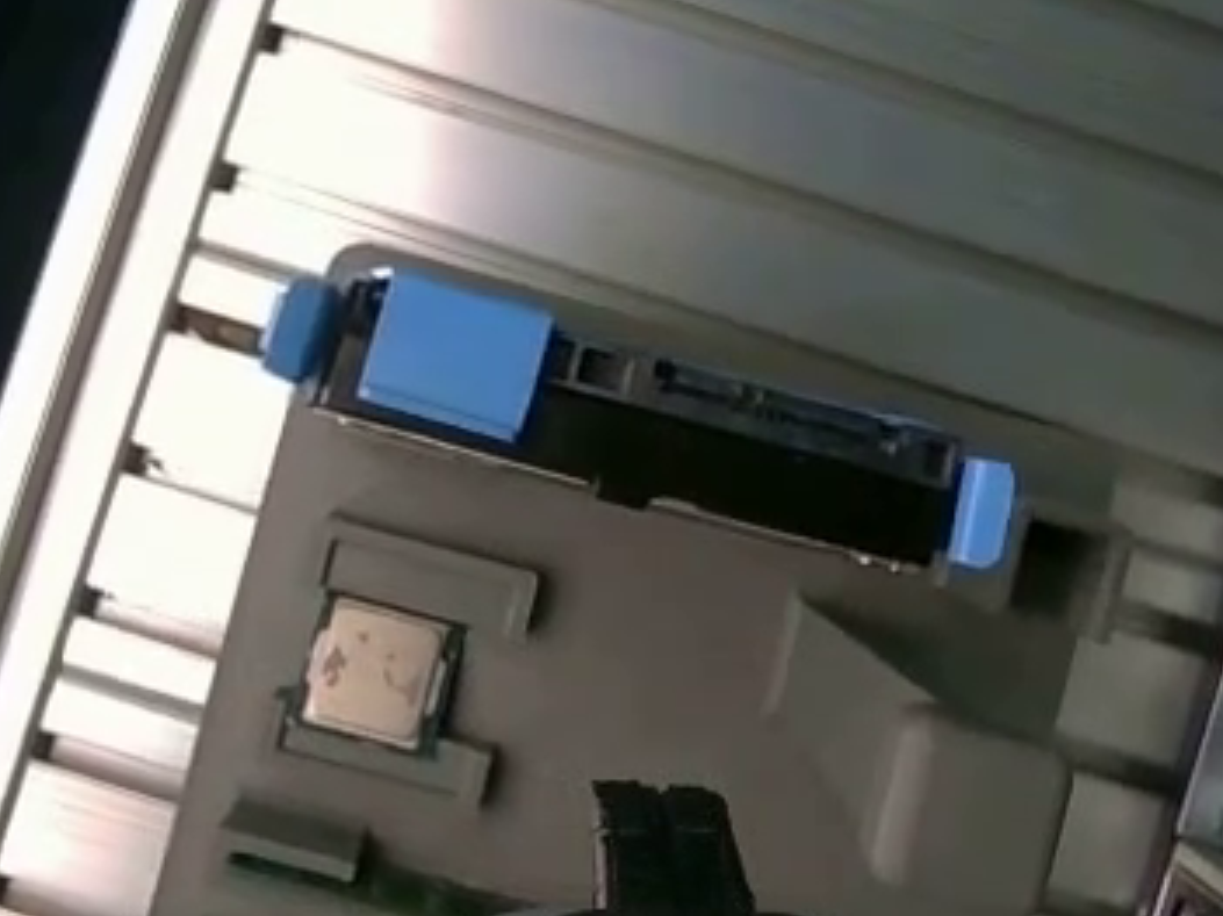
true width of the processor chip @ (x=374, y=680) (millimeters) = 35
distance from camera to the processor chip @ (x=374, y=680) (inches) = 13.8
